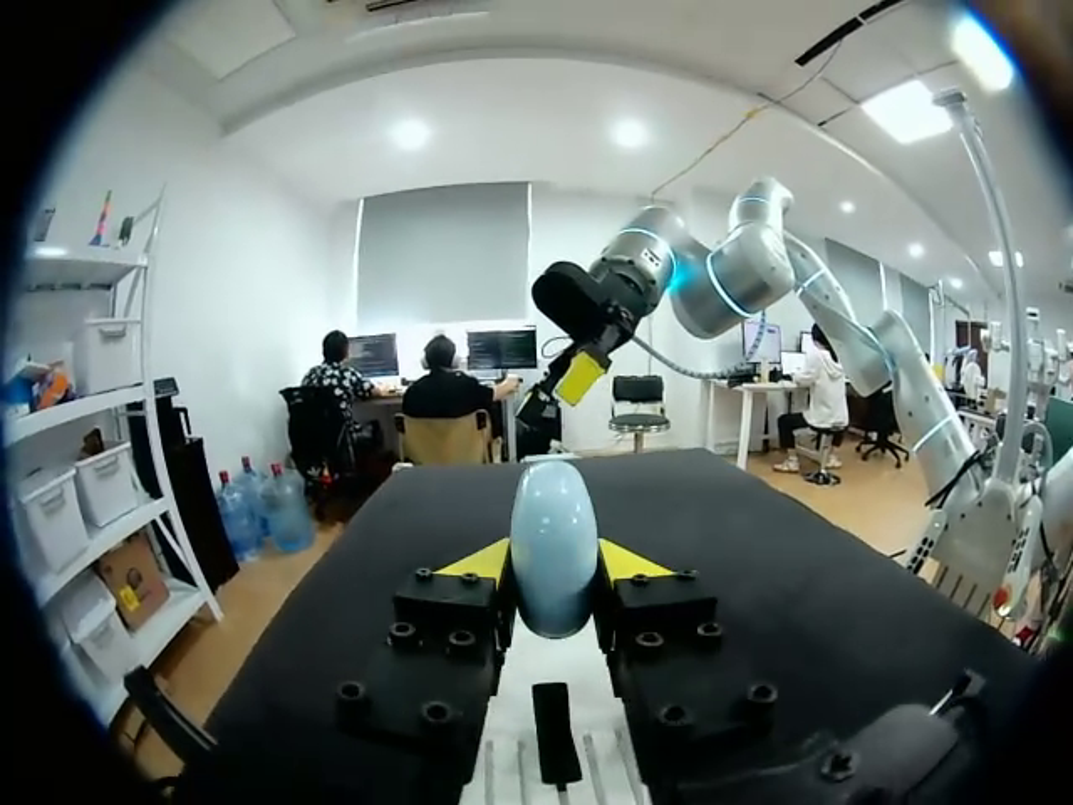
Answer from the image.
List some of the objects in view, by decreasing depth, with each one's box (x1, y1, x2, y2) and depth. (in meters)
1. computer monitor: [466, 327, 538, 371]; 2.688 m
2. gray window blind: [357, 183, 530, 332]; 2.626 m
3. computer monitor: [743, 320, 781, 364]; 2.594 m
4. computer monitor: [347, 334, 399, 377]; 2.532 m
5. white desk: [702, 381, 801, 470]; 2.236 m
6. black office chair: [609, 376, 671, 453]; 2.124 m
7. beige chair: [394, 411, 490, 466]; 1.605 m

